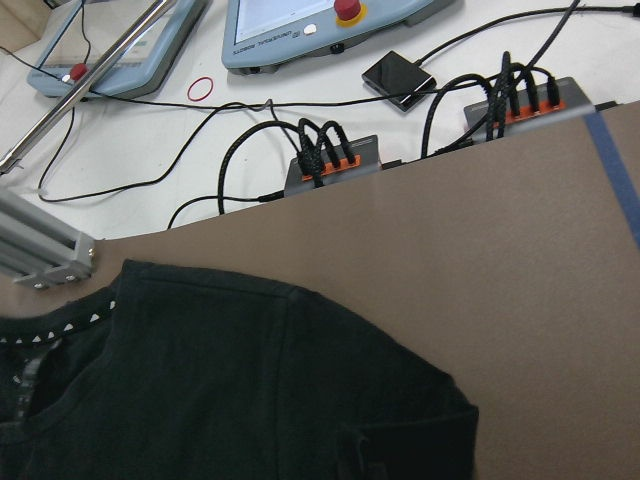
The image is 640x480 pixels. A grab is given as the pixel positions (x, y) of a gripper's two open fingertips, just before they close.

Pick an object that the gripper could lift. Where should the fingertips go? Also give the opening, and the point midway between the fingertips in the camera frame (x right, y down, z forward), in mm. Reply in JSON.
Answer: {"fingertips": [[18, 383], [58, 383]], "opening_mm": 40, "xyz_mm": [-206, 105, 335]}

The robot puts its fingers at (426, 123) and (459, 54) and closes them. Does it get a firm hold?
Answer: No

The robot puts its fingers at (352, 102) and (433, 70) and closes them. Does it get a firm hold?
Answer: Yes

